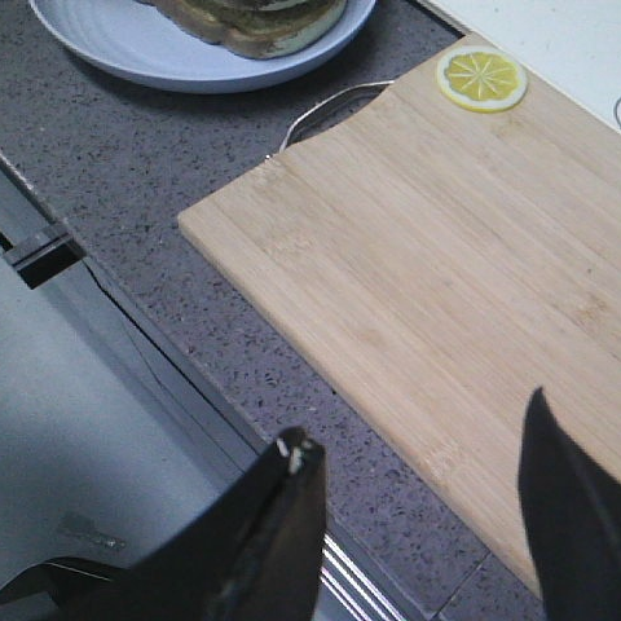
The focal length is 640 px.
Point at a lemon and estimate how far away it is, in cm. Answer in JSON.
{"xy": [480, 78], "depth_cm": 40.8}
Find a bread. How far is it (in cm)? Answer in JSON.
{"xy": [259, 29], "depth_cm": 41.0}
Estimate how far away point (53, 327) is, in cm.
119.8
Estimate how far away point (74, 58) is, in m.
0.411
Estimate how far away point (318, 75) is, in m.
0.426
